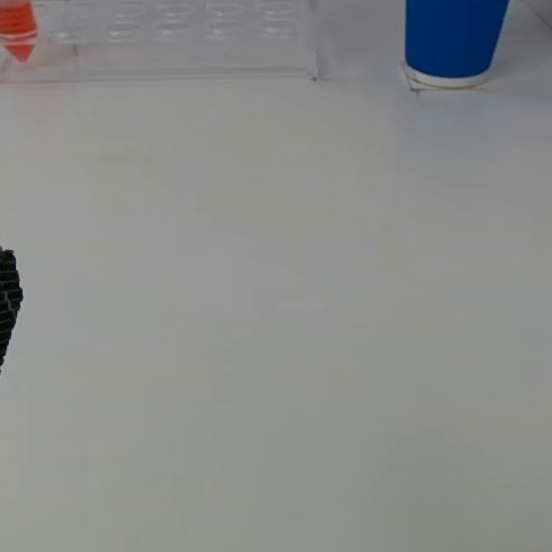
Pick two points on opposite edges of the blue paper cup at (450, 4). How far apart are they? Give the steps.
Physical span ≈ 6.3 cm
Endpoints: (406, 4), (507, 5)
Apparent span = √((507 - 406)² + (5 - 4)²) = 101 px
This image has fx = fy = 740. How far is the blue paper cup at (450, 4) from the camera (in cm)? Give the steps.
Distance = focal length × physical span / apparent span = 740 × 6.3 / 101 = 46.2 cm
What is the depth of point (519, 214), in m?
0.384
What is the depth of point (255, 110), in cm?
48.3
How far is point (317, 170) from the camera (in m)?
0.422
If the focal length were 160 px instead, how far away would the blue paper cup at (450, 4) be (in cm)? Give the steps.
Distance = focal length × physical span / apparent span = 160 × 6.3 / 101 = 10.0 cm
